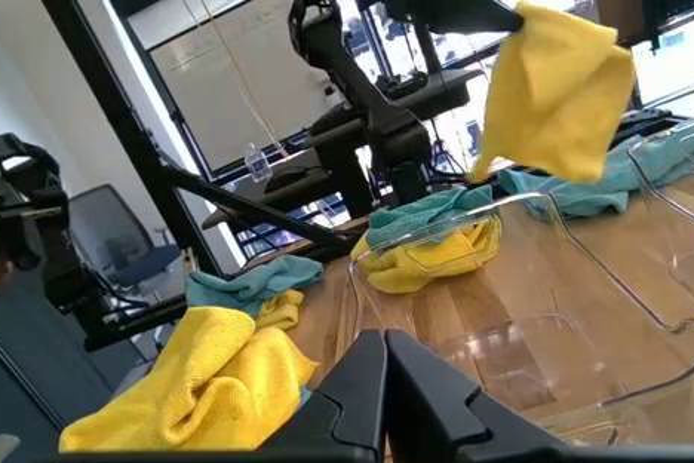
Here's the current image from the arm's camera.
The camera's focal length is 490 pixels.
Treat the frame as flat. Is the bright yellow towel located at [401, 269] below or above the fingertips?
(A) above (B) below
A
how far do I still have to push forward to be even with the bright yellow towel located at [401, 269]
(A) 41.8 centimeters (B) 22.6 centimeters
A
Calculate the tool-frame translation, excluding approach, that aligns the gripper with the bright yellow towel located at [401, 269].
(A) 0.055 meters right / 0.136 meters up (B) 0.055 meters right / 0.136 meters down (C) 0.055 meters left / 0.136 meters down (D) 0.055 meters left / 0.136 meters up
B
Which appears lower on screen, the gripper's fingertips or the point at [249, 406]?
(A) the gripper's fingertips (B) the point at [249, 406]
B
